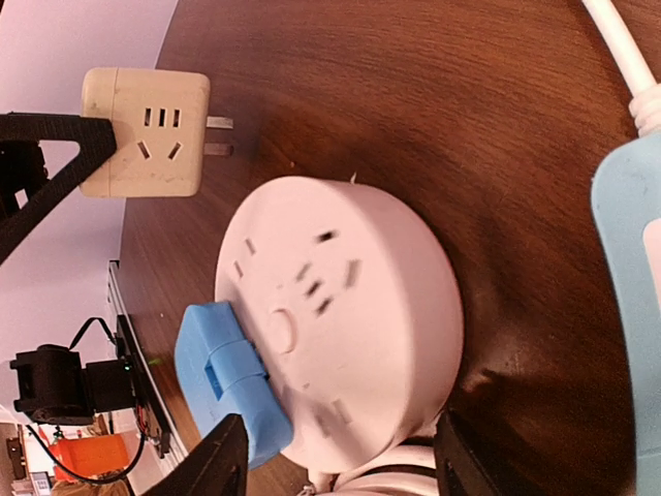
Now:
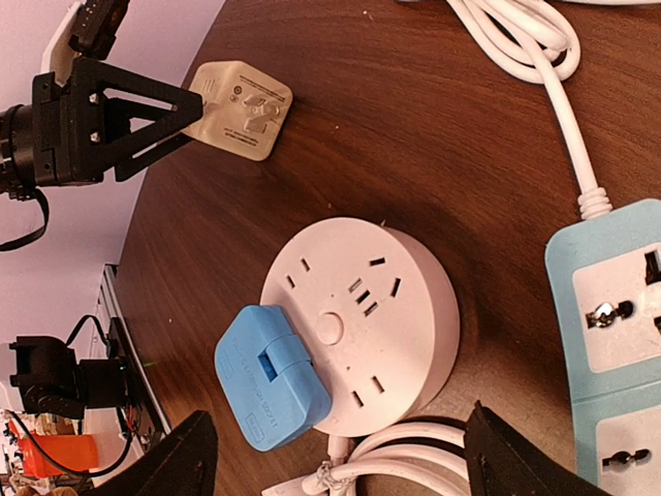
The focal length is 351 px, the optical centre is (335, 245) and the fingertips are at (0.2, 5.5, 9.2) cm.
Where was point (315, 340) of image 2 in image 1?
[268, 347]
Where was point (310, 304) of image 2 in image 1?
[259, 299]
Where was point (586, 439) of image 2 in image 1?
out of view
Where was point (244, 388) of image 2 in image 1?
[200, 404]
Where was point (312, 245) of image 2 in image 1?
[255, 220]
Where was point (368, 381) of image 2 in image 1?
[331, 405]
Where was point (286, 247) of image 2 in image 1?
[231, 225]
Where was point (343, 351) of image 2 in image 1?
[299, 363]
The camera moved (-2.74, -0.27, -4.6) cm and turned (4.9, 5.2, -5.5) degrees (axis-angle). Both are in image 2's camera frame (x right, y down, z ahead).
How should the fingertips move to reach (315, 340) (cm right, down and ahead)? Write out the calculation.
Same point in image 1: (268, 347)
Lens distortion: small
With the camera's turn undone = (268, 347) rotated by (-4.9, -5.2, 5.5) degrees = (220, 374)
Disparity in x = 220 - 315 = -95 px
Pixels from centre = 220 - 335 = -115 px
Depth = (focal length * move right - pixels from centre * move ahead) / disparity = (351 * (-2.74) - (-115) * (-4.6)) / (-95) = (-961.74 - 529) / (-95) = -1490.74 / (-95) = 15.7 cm
Right of the camera: about -0.9 cm
Down from the camera: about 4.4 cm
From the fingertips = (right, down, depth) - fingertips = (-0.9, 4.4, 15.7) - (0.2, 5.5, 9.2) = (-1.1, -1.1, 6.5) cm
Between the fingers? no
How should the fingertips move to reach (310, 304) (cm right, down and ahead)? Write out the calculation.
Same point in image 1: (259, 299)
Lens distortion: small
With the camera's turn undone = (259, 299) rotated by (-4.9, -5.2, 5.5) degrees = (217, 322)
Disparity in x = 217 - 310 = -93 px
Pixels from centre = 217 - 335 = -118 px
Depth = (focal length * move right - pixels from centre * move ahead) / disparity = (351 * (-2.74) - (-118) * (-4.6)) / (-93) = (-961.74 - 542.8) / (-93) = -1504.54 / (-93) = 16.2 cm
Right of the camera = (x - centre x) * depth / focal length = (310 - 335) * 16.2 / 351 = -1.2 cm
Down from the camera = (y - centre y) * depth / focal length = (304 - 245) * 16.2 / 351 = 2.7 cm
From the fingertips = (right, down, depth) - fingertips = (-1.2, 2.7, 16.2) - (0.2, 5.5, 9.2) = (-1.4, -2.8, 7.0) cm
Between the fingers? no
